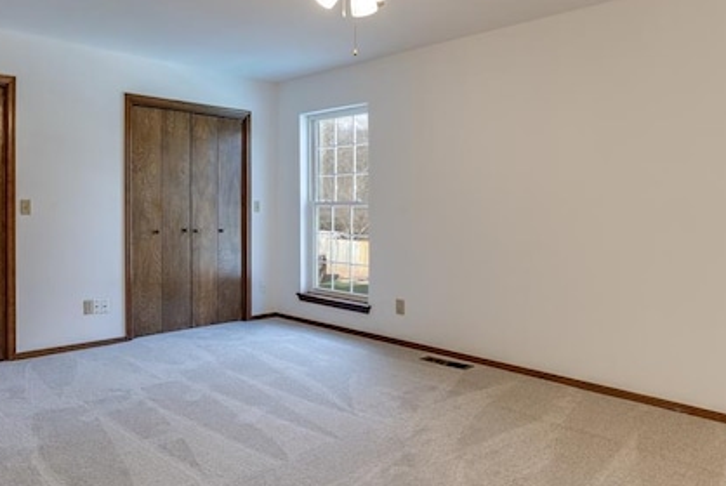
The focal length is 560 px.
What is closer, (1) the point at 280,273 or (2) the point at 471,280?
(2) the point at 471,280

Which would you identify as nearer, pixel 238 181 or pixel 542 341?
pixel 542 341

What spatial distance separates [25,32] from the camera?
3.70 meters

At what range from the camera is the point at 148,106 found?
452cm

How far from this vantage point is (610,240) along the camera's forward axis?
357 cm

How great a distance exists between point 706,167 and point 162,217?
3.91 meters

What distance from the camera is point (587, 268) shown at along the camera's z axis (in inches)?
144

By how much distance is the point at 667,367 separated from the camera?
340 cm

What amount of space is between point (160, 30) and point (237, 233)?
2.15m

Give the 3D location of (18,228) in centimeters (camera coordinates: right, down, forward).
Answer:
(-251, -11, 383)

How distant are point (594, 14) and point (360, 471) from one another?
9.74 feet

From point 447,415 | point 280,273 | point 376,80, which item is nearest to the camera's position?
point 447,415

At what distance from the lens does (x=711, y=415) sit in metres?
3.25

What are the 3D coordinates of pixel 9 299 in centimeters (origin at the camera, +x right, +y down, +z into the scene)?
(-254, 41, 381)

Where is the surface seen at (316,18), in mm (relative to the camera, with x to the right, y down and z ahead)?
(-303, -1458, 3509)

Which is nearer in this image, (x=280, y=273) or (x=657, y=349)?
(x=657, y=349)

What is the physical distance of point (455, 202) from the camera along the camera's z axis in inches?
167

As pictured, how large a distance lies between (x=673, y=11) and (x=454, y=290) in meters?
2.23

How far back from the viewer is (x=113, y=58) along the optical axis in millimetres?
4257

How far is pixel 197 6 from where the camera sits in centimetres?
325

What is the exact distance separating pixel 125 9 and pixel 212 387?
7.92 feet

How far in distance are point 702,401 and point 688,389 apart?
0.08 metres

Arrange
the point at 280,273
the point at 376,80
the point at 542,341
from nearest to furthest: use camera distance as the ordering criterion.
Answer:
the point at 542,341 → the point at 376,80 → the point at 280,273
